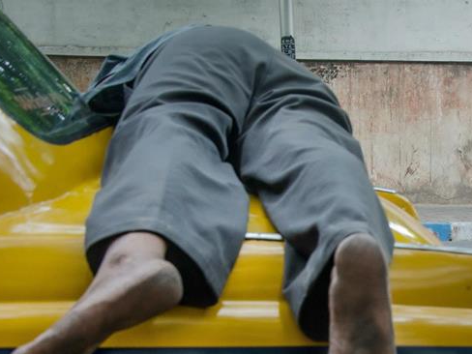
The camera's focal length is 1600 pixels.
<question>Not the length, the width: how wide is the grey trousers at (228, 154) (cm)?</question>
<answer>41 centimeters</answer>
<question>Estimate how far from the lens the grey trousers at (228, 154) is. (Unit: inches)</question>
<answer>92 inches</answer>
